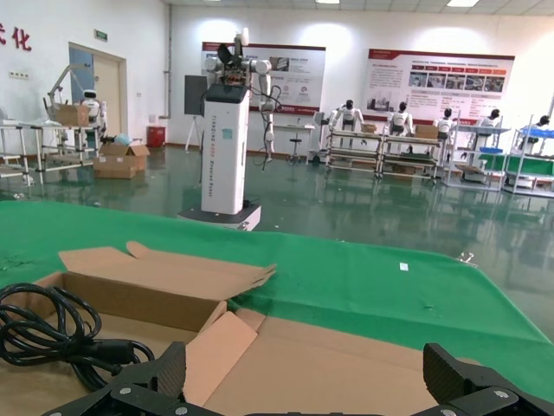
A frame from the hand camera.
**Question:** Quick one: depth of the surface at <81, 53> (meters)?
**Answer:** 5.341m

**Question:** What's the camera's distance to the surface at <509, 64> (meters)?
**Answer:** 5.848m

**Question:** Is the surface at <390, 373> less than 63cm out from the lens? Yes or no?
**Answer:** yes

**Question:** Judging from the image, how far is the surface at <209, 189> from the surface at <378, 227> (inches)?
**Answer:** 73.0in

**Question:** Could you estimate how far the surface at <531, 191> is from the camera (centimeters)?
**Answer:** 538.7cm

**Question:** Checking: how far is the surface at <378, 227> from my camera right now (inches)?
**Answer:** 139.2in

